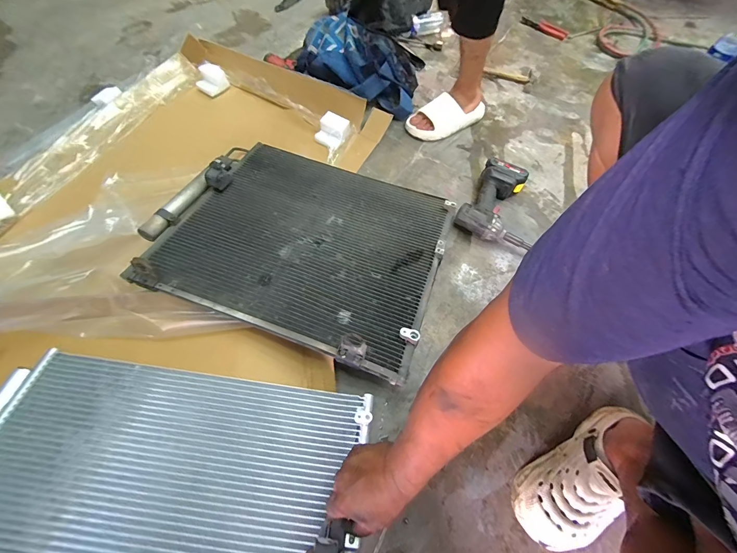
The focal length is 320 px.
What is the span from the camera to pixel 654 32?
1.269 meters

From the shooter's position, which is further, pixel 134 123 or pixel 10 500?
pixel 134 123

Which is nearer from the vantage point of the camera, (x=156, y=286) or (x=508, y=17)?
(x=156, y=286)

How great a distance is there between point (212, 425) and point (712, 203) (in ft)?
2.163

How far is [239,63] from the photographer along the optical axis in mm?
1068

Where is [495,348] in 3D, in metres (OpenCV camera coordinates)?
(0.112, 0.064, 0.285)

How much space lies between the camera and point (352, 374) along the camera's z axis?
682 mm

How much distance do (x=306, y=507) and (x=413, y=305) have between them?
0.401 metres

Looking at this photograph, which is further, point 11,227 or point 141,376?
point 11,227

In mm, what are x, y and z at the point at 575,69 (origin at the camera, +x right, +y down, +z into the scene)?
(765, -765, 1189)

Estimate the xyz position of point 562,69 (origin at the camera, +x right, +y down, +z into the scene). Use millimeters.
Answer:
(712, -758, 1178)

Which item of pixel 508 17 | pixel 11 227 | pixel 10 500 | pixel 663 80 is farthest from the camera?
pixel 508 17

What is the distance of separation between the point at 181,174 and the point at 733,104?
3.557 feet

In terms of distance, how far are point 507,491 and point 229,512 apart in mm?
470

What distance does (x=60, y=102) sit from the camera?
42.92 inches

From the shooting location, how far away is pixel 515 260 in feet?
2.659

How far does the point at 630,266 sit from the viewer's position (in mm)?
172

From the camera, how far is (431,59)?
47.86 inches

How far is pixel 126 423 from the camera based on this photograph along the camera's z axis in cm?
56.0

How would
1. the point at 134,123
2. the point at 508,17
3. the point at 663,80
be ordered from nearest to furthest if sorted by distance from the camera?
the point at 663,80
the point at 134,123
the point at 508,17

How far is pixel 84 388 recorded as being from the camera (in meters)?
0.582

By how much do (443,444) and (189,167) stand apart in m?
0.993

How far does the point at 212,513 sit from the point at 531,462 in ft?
1.830
